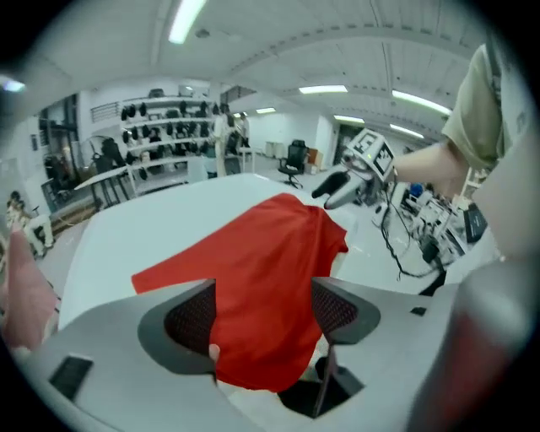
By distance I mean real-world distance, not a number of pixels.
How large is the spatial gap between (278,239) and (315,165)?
5.458 meters

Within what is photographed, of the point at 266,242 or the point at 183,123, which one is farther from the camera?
the point at 183,123

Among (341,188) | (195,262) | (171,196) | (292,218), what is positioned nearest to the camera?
(195,262)

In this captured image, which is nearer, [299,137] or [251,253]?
[251,253]

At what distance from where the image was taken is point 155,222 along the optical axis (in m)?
0.289

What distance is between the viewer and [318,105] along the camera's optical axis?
395.4 cm

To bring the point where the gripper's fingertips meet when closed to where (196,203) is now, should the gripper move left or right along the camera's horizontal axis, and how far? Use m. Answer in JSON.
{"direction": "left", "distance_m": 0.247}

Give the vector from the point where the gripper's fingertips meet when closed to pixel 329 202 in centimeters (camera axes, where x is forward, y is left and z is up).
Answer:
(14.0, -12.1, 8.1)

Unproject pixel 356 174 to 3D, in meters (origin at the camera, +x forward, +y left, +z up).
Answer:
(0.238, -0.194, 0.092)

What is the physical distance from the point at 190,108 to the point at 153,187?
6.212ft

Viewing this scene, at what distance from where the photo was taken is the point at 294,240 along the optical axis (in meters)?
0.259

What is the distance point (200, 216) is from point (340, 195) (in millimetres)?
355

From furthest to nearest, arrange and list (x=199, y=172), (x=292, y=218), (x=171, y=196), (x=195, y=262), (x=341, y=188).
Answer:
(x=199, y=172) > (x=171, y=196) > (x=292, y=218) > (x=341, y=188) > (x=195, y=262)

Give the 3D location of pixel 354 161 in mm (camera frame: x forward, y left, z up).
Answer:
(240, -195, 123)

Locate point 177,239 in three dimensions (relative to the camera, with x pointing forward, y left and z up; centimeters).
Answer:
(25.2, 20.3, -5.2)

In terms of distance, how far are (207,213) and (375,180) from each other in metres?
0.420

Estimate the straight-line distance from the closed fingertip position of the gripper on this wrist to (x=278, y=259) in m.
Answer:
0.113

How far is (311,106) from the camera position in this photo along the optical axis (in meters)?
4.111

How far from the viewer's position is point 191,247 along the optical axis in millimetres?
221

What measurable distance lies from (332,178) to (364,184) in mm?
83

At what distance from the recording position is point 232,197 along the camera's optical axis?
1.488 ft

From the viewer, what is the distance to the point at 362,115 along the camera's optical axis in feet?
11.833

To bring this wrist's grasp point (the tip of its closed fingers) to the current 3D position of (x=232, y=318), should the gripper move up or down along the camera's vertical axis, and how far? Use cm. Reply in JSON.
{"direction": "down", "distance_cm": 7.6}

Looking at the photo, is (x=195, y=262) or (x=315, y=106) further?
(x=315, y=106)

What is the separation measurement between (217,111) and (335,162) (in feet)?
20.877

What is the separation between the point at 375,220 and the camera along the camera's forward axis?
77.22 inches

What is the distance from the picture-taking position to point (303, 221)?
0.311 m
